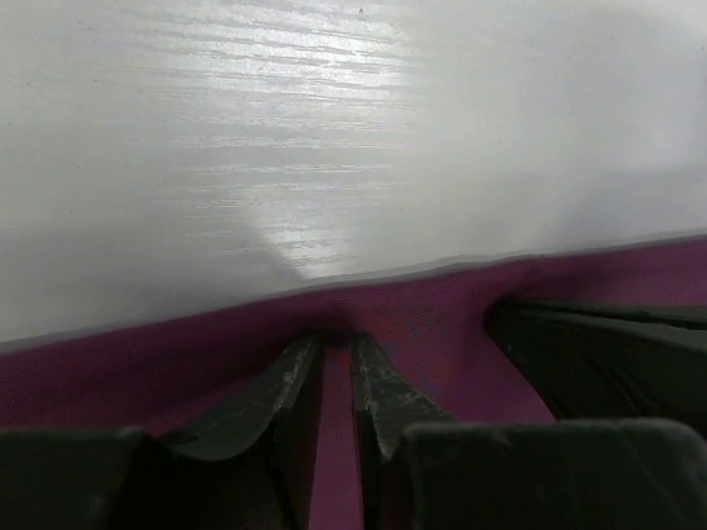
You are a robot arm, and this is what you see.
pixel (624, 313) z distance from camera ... 16.1 cm.
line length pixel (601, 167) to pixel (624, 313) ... 5.7 cm.
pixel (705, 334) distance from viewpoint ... 14.5 cm.
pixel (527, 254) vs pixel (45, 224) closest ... Pixel (45, 224).
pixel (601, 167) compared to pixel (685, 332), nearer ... Pixel (685, 332).
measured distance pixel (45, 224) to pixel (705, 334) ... 17.2 cm.
